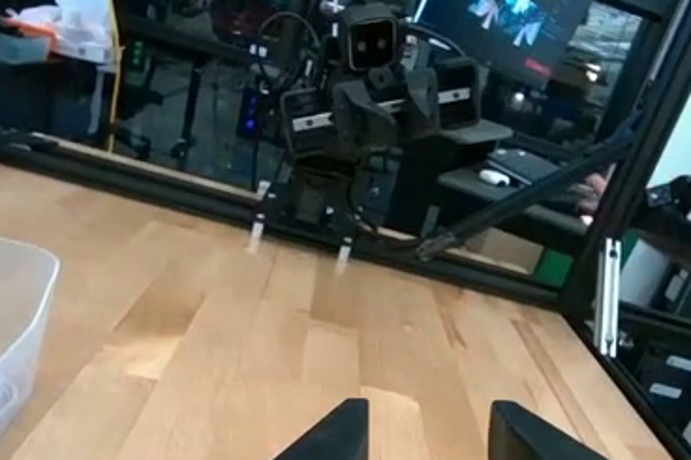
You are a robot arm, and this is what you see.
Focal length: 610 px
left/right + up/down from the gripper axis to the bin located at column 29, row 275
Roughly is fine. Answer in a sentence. The sideways and vertical offset from the gripper's axis to the bin located at column 29, row 275 is 22 cm left and 4 cm down.
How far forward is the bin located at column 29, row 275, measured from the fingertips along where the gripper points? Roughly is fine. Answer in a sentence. Along the gripper's pointing direction, the bin located at column 29, row 275 lies ahead of the fingertips by 26 cm.
